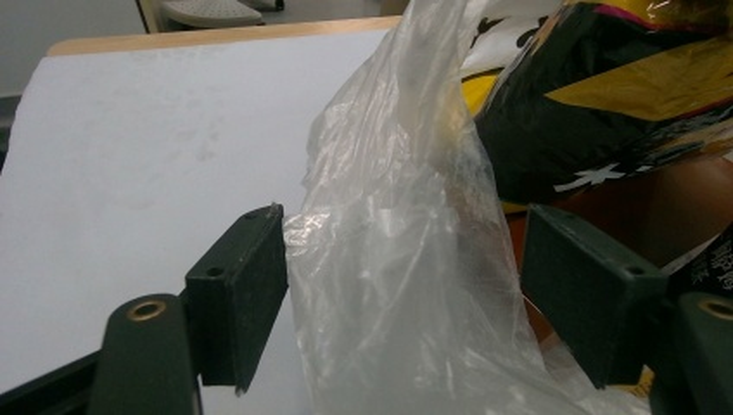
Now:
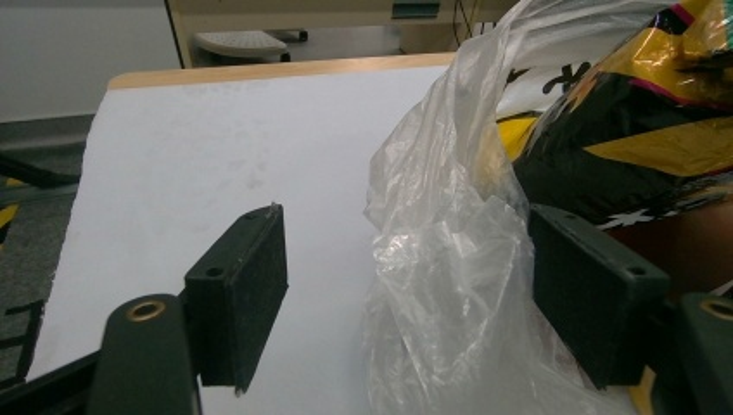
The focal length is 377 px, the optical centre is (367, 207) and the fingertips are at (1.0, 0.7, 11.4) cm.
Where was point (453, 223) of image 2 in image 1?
[386, 198]
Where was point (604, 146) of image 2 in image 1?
[567, 89]
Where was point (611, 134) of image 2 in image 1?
[574, 74]
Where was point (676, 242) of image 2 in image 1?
[650, 204]
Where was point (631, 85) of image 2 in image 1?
[597, 14]
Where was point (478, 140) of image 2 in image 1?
[434, 98]
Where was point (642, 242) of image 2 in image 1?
[613, 204]
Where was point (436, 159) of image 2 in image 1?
[372, 124]
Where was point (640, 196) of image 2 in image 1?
[608, 147]
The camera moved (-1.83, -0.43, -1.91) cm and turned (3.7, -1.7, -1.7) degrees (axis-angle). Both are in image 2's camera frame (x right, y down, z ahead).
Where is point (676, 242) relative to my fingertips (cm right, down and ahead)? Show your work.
In image 1: (650, 204)
Lens distortion: small
Corrected for the turn = (650, 204) rotated by (-3.7, 1.7, 1.7) degrees = (668, 237)
Disparity in x = 668 - 676 = -8 px, too small to triangulate
Estimated depth ≈ 20.1 cm
Right of the camera ≈ 16.7 cm
Down from the camera ≈ 1.9 cm
Offset = (right, down, depth) - fingertips = (16.7, 1.9, 20.1) - (1.0, 0.7, 11.4) = (15.7, 1.2, 8.7) cm
Would closing now pinch that exact spot? no
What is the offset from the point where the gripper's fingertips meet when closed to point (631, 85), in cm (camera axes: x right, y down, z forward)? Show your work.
In image 1: (597, 14)
Lens distortion: small
Corrected for the turn = (597, 14) rotated by (-3.7, 1.7, 1.7) degrees = (611, 47)
Disparity in y = 47 - 85 = -38 px
Pixels from centre = 47 - 207 = -160 px
Depth = (focal length · move down - pixels from centre · move ahead) / disparity = (377 · (-0.43) - (-160) · (-1.91)) / (-38) = (-162.11 - 305.6) / (-38) = -467.71 / (-38) = 12.3 cm
Right of the camera ≈ 8.8 cm
Down from the camera ≈ -4.0 cm
Offset = (right, down, depth) - fingertips = (8.8, -4.0, 12.3) - (1.0, 0.7, 11.4) = (7.8, -4.7, 0.9) cm
Would closing now pinch that exact spot? no
